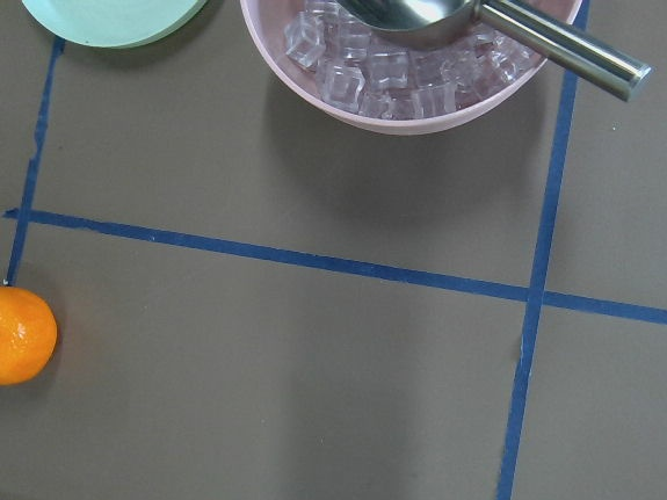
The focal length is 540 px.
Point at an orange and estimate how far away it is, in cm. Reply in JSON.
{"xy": [27, 318], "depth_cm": 38.5}
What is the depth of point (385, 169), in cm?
39.4
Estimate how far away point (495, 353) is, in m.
0.38
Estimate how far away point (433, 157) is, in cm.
39.0
